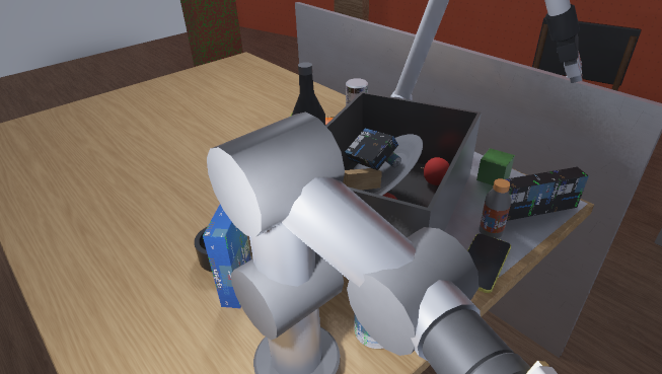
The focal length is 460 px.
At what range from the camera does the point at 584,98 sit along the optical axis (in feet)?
4.054

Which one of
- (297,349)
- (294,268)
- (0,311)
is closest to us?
(294,268)

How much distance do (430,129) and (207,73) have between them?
3.271 ft

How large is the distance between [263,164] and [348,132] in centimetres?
70.9

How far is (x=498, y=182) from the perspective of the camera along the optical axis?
2.959 ft

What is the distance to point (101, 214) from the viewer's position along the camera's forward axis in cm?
106.1

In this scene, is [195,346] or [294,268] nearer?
[294,268]

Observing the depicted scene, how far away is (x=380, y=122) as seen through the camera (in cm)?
117.8

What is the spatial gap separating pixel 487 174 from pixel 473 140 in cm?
10.3

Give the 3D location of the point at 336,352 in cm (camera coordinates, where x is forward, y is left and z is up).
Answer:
(70.2, -0.8, -25.5)

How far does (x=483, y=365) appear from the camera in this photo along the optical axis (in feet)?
1.294

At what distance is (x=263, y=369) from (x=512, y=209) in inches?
24.29

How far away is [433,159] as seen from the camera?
108.4 centimetres

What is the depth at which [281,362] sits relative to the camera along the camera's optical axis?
2.138ft

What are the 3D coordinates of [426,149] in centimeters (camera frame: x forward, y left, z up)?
(115.9, -24.2, 9.5)

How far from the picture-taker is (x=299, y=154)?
1.516ft
